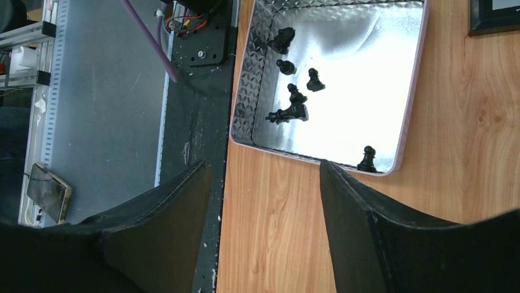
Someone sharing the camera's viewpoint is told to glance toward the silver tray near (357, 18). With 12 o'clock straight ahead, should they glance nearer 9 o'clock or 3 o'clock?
3 o'clock

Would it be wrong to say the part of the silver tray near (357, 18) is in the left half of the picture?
Yes

